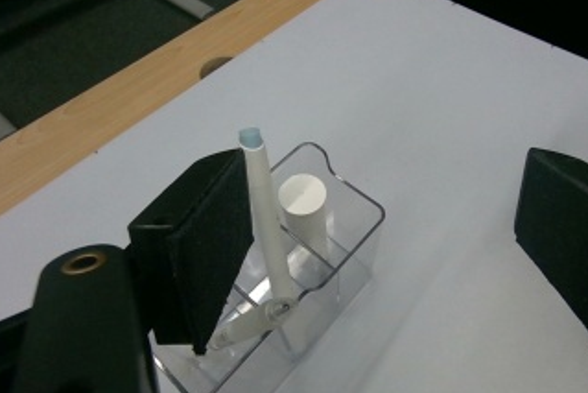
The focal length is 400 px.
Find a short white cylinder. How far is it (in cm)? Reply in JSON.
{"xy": [303, 189], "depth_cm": 23.0}
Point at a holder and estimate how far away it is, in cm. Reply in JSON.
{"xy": [240, 373], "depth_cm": 17.3}
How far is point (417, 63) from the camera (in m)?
0.423
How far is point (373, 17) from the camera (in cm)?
46.3
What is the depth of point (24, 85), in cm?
132.1
